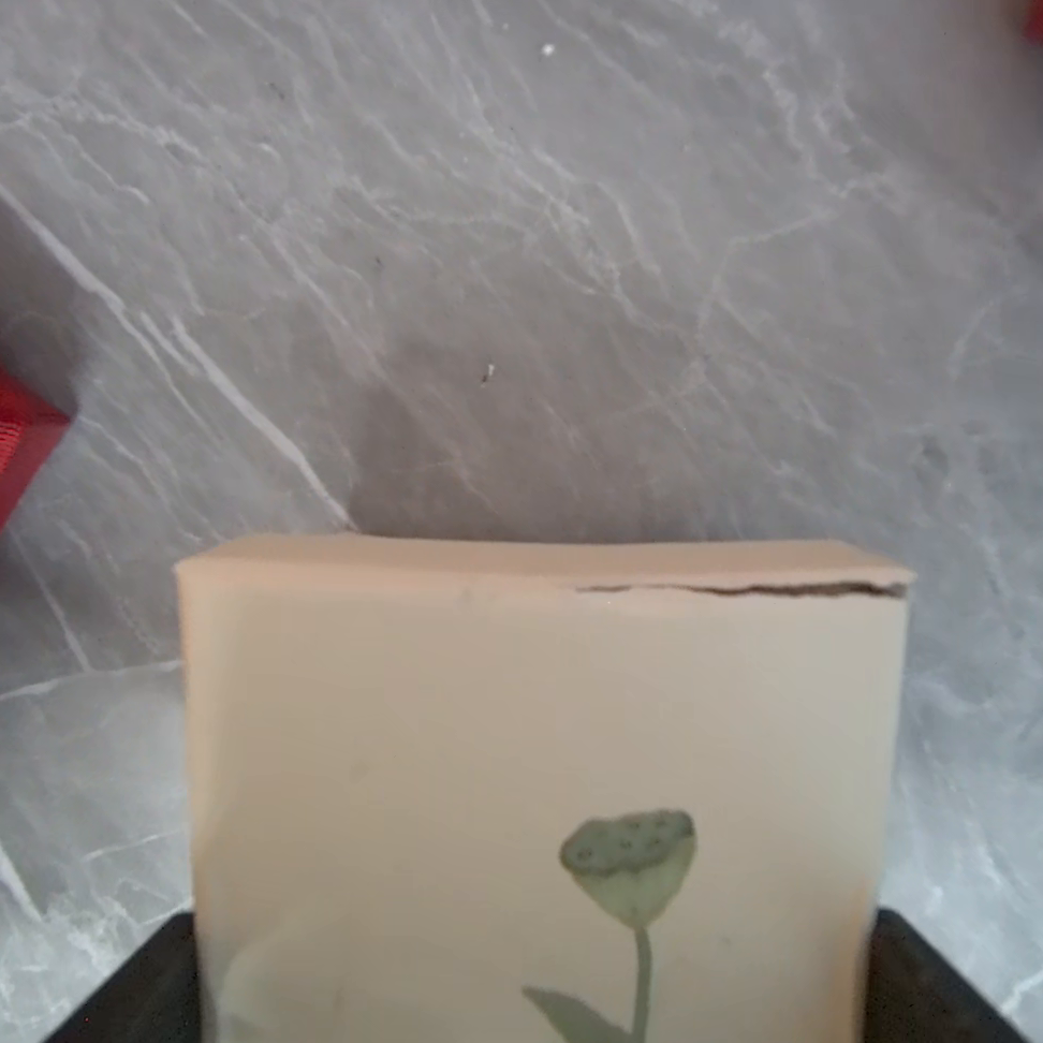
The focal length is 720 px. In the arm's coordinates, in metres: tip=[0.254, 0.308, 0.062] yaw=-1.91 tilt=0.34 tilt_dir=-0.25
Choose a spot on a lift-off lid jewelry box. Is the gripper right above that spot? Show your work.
Lift-off lid jewelry box: at (531, 762)
Where the gripper would land: (538, 952)
Error right in the picture ≈ -0.001 m
Error up in the picture ≈ 0.026 m
Picture right, in the arm's axes = (cos(yaw), sin(yaw)) = (cos(-1.91), sin(-1.91)) = (-0.333, -0.943)
Picture up, in the arm's axes = (-sin(yaw), cos(yaw)) = (0.943, -0.333)
Move = error right × picture right + error up × picture up = -0.001 × (-0.333, -0.943) + 0.026 × (0.943, -0.333) = (0.025, -0.008) m
New position = tip + move = (0.254, 0.308) + (0.025, -0.008) = (0.279, 0.300) m
Length of the move = √(0.025² + (-0.008)²) = 0.026 m
Lined up (within 0.02 m)? 0.026 ≥ 0.02, so no
